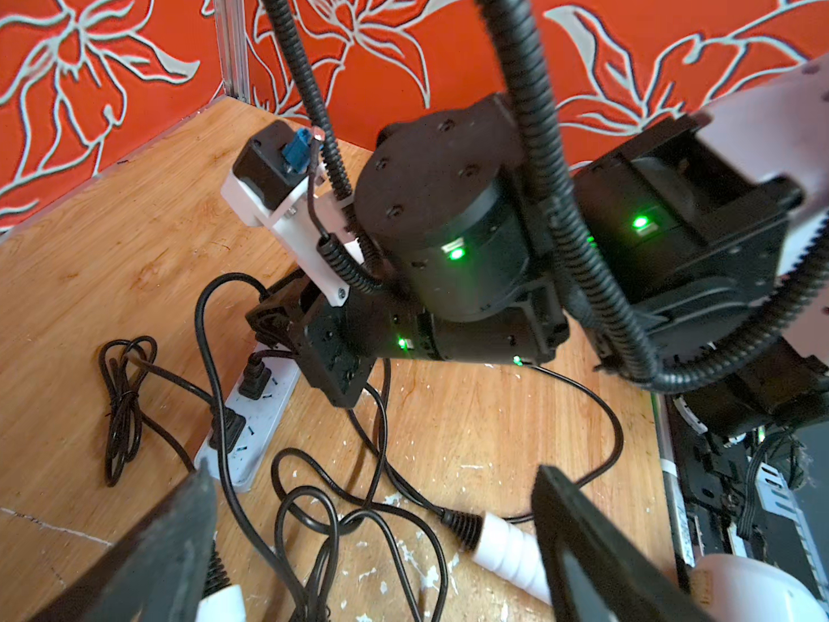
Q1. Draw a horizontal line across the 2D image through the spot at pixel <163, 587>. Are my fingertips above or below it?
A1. above

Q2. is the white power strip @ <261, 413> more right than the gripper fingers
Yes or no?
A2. no

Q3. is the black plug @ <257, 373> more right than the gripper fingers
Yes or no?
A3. no

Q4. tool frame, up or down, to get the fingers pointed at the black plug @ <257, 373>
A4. down

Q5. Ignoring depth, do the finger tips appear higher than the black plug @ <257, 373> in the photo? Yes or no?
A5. no

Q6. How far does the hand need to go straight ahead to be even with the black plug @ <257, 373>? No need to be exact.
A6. 18 centimetres

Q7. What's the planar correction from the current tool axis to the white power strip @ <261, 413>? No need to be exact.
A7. 9 centimetres left, then 15 centimetres down

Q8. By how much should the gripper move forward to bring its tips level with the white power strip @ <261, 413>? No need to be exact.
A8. 17 centimetres

